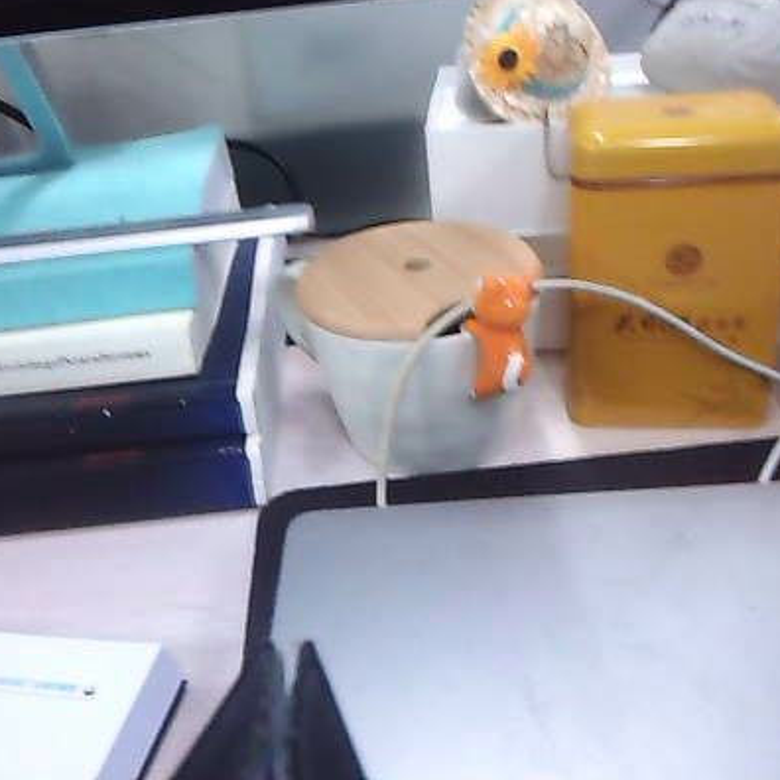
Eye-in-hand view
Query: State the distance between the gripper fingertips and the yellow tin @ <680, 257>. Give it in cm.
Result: ~29.9 cm
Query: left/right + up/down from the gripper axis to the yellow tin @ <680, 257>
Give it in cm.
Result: 12.5 cm right; 9.0 cm down
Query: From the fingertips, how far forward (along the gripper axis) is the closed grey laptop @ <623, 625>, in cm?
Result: ~11.7 cm
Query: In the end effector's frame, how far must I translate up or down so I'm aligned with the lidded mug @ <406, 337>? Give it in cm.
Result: 10.6 cm down
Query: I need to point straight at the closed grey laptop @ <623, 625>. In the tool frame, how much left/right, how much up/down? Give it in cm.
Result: 7.9 cm right; 13.8 cm down
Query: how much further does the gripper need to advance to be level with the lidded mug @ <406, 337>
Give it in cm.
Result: ~22.1 cm
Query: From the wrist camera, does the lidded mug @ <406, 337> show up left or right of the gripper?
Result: Right
